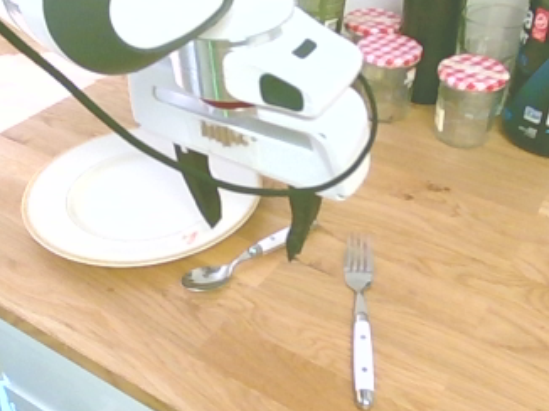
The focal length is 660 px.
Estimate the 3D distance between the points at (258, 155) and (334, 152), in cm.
7.3
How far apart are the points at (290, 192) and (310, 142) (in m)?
0.06
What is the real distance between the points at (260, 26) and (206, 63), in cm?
4.3
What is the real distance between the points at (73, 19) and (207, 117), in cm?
18.6
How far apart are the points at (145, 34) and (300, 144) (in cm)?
15.9
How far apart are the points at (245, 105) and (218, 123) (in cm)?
4.3
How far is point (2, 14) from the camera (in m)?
0.37
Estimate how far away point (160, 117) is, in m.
0.53
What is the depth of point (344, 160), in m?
0.45
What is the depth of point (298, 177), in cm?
48.7
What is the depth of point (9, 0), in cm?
34.9
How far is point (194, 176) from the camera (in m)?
0.57
